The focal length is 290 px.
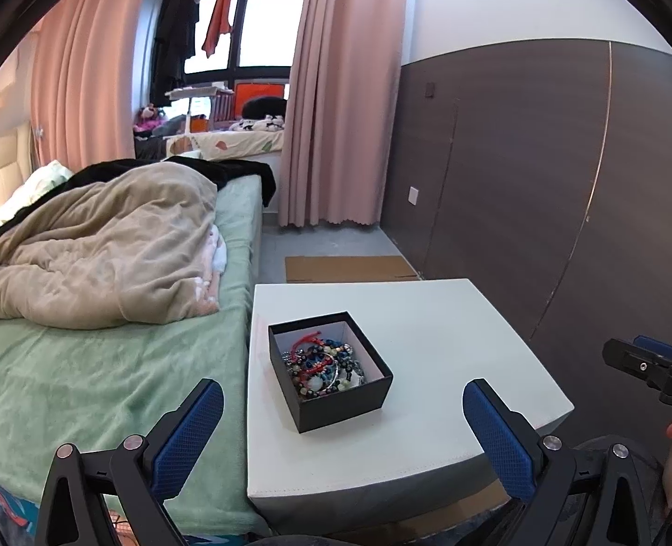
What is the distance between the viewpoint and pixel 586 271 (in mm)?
542

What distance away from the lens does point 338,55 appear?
4.434ft

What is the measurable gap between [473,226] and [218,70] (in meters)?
2.574

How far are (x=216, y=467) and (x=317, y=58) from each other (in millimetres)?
1795

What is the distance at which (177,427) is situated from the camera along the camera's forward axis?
71mm

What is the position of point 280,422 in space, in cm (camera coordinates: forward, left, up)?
(27.6, 6.1, -16.0)

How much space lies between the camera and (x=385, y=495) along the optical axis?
0.248 meters

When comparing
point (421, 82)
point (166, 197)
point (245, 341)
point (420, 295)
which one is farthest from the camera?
point (421, 82)

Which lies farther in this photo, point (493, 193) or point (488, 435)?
point (493, 193)

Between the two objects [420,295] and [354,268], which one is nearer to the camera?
[420,295]

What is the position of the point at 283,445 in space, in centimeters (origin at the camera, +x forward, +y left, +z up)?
(25.2, 5.5, -17.5)

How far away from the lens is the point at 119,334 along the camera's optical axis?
34.6 centimetres

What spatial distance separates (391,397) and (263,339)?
0.631ft

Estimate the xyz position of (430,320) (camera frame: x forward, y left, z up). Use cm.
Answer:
(46.0, -16.0, -7.8)

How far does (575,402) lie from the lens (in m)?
0.523

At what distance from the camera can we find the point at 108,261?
0.402 meters

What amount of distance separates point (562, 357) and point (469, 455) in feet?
2.034

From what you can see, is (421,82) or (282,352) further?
(421,82)

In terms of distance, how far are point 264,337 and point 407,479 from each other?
0.266 meters

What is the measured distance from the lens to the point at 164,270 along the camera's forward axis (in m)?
0.428

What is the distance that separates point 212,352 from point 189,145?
5.488 feet

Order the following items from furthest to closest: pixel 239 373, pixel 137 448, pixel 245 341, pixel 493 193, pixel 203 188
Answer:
pixel 493 193, pixel 203 188, pixel 245 341, pixel 239 373, pixel 137 448

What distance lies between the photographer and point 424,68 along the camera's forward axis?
1255mm
